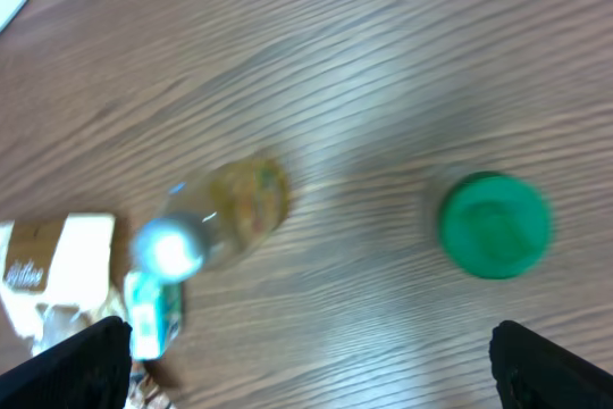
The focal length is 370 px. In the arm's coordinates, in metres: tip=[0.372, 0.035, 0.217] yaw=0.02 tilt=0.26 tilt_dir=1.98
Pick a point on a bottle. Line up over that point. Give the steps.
Bottle: pixel (224, 210)
Going straight down, the gripper lands at: (347, 193)
Error right in the image: about -0.063 m
Error up in the image: about 0.010 m (measured parallel to the ground, though from here the point appears below the landing spot)
Image right, in the arm's axes = (cos(yaw), sin(yaw)) = (cos(0.02), sin(0.02)) = (1.000, 0.020)
Image up, in the arm's axes = (-sin(yaw), cos(yaw)) = (-0.020, 1.000)
Move = error right * image right + error up * image up = -0.063 * (1.000, 0.020) + 0.010 * (-0.020, 1.000) = (-0.063, 0.009) m
New position = tip + move = (0.372, 0.035) + (-0.063, 0.009) = (0.309, 0.044) m
Distance to move = sqrt((-0.063)^2 + 0.009^2) = 0.064 m
Lined up before the move (within 0.02 m)? 0.064 >= 0.02, so no
